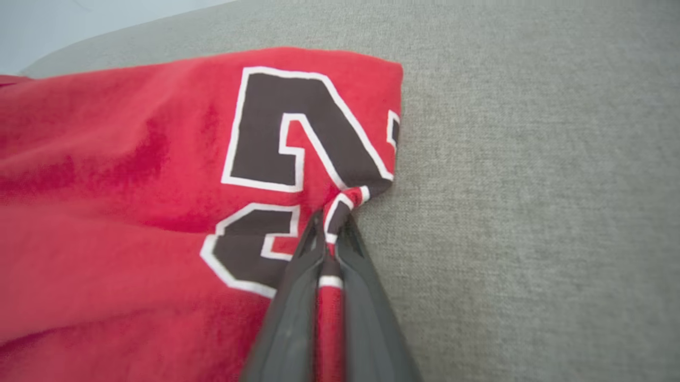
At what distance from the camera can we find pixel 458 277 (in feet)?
0.268

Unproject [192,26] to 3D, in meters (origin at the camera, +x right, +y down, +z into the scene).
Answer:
(-0.146, -0.185, 0.257)

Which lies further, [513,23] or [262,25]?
[262,25]

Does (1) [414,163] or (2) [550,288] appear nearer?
(2) [550,288]

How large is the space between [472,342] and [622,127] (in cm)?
10.1

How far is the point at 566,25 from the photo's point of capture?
5.17 inches

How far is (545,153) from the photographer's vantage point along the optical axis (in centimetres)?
9.6

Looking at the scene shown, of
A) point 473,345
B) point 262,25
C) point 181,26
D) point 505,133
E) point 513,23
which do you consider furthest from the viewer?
point 181,26

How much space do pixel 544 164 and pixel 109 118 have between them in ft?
0.609

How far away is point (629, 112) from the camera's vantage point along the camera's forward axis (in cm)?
9.7

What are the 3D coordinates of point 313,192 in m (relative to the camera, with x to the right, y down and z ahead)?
(-0.010, -0.007, 0.100)

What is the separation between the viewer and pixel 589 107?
0.333ft

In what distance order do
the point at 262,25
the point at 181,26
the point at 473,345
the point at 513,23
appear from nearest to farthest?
the point at 473,345 < the point at 513,23 < the point at 262,25 < the point at 181,26

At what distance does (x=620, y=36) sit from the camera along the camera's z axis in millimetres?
120

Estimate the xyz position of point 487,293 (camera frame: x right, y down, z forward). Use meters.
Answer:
(0.045, 0.025, 0.078)

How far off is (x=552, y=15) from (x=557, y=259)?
0.147 meters

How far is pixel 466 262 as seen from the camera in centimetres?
8.3

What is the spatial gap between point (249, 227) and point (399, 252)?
0.056 m

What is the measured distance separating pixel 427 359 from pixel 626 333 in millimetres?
54

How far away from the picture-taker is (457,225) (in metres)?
0.090

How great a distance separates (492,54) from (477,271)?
0.115 m

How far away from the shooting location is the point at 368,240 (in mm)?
93

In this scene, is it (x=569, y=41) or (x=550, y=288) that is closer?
(x=550, y=288)
